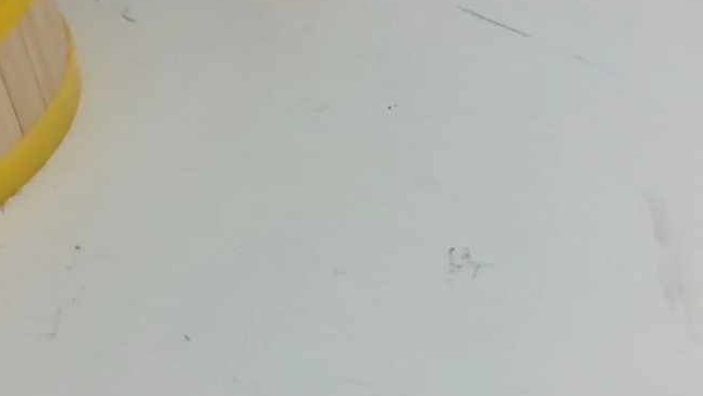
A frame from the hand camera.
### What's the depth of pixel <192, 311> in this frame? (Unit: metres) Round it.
0.31 m

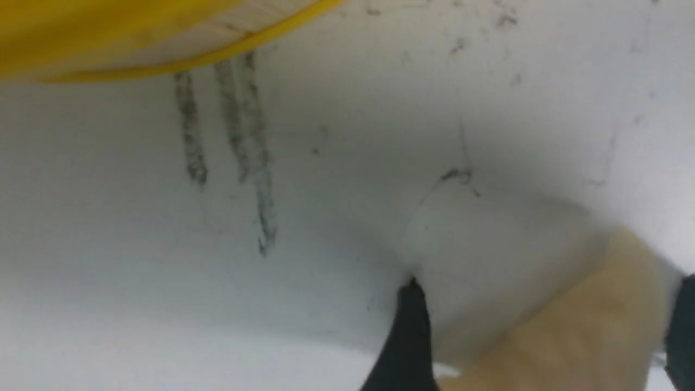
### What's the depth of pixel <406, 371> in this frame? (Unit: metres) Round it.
0.08 m

